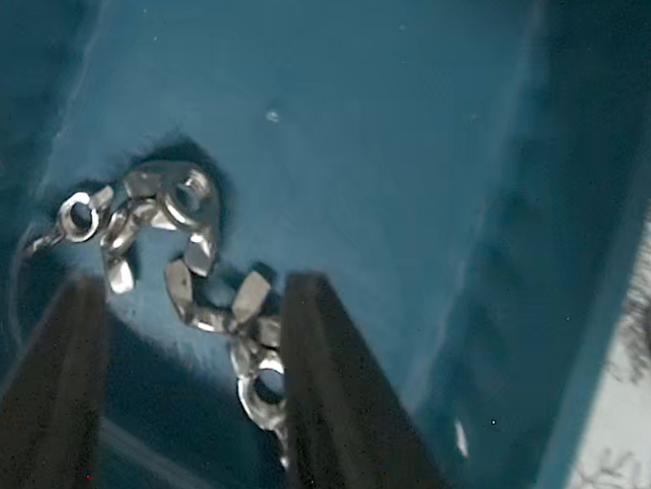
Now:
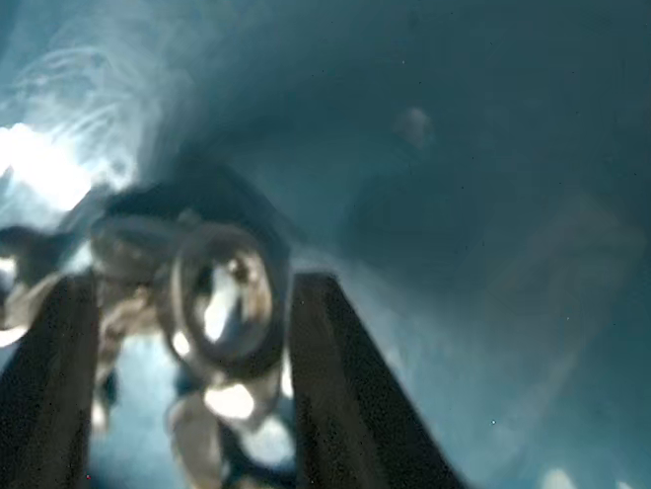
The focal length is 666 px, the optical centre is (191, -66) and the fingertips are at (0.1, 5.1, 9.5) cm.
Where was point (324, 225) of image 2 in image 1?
[234, 165]
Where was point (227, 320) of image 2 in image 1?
[196, 199]
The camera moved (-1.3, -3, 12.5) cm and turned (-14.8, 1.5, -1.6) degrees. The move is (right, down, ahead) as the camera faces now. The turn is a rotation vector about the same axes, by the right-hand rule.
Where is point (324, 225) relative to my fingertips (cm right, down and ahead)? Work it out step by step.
Same point in image 1: (234, 165)
Lens distortion: small
Without the rotation = (234, 165) rotated by (14.8, -1.5, 1.6) degrees = (211, -15)
Shift in y = -15 - 225 = -240 px
Pixels from centre = -15 - (-66) = 51 px
Depth = (focal length × move down - pixels from centre × move ahead) / shift = (666 × (-3) - 51 × 12.5) / (-240) = (-1998 - 637.5) / (-240) = -2635.5 / (-240) = 11.0 cm
Right of the camera ≈ 2.2 cm
Down from the camera ≈ 4.5 cm
From the fingertips = (right, down, depth) - fingertips = (2.2, 4.5, 11.0) - (0.1, 5.1, 9.5) = (2.1, -0.6, 1.5) cm
Is that point where the fingertips would close? no
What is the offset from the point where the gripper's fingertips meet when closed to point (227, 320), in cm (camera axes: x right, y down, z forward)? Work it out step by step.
Same point in image 1: (196, 199)
Lens distortion: small
Without the rotation = (196, 199) rotated by (14.8, -1.5, 1.6) degrees = (174, 14)
Shift in y = 14 - 320 = -306 px
Pixels from centre = 14 - (-66) = 80 px
Depth = (focal length × move down - pixels from centre × move ahead) / shift = (666 × (-3) - 80 × 12.5) / (-306) = (-1998 - 1000) / (-306) = -2998 / (-306) = 9.8 cm
Right of the camera ≈ 0.5 cm
Down from the camera ≈ 5.3 cm
From the fingertips = (right, down, depth) - fingertips = (0.5, 5.3, 9.8) - (0.1, 5.1, 9.5) = (0.4, 0.2, 0.3) cm
Is that point where the fingertips would close? yes
